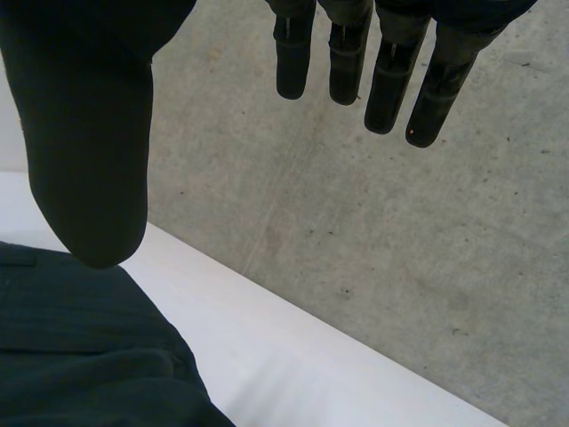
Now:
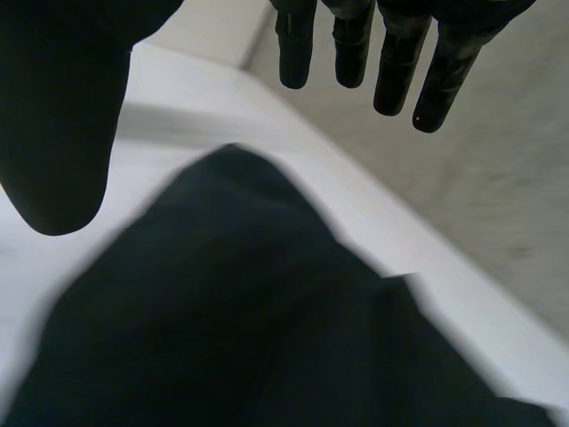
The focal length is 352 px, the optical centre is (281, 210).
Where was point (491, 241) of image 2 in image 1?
[324, 290]
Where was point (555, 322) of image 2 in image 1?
[391, 348]
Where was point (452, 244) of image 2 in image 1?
[295, 302]
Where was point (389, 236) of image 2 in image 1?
[228, 314]
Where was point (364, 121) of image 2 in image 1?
[192, 205]
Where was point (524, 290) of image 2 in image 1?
[362, 326]
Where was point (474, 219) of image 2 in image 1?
[305, 274]
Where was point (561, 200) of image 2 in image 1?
[362, 242]
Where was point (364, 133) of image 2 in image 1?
[195, 217]
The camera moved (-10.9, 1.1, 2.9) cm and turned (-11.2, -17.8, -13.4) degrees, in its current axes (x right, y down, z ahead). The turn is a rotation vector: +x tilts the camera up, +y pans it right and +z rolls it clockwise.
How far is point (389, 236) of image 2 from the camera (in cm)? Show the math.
Match in image 1: (228, 314)
Lens distortion: small
Corrected for the turn = (228, 314) rotated by (11.2, 17.8, 13.4) degrees = (324, 240)
Shift in x = 324 − 389 = -65 px
Pixels from centre = 324 − 281 = 43 px
Depth = (focal length × move right − pixels from centre × move ahead) ÷ shift = (352 × (-10.9) − 43 × 2.9) ÷ (-65) = (-3836.8 − 124.7) ÷ (-65) = -3961.5 ÷ (-65) = 60.9 cm
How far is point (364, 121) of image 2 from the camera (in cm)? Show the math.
Match in image 1: (192, 205)
Lens distortion: small
Corrected for the turn = (192, 205) rotated by (11.2, 17.8, 13.4) degrees = (313, 128)
Shift in x = 313 − 364 = -51 px
Pixels from centre = 313 − 281 = 32 px
Depth = (focal length × move right − pixels from centre × move ahead) ÷ shift = (352 × (-10.9) − 32 × 2.9) ÷ (-51) = (-3836.8 − 92.8) ÷ (-51) = -3929.6 ÷ (-51) = 77.1 cm
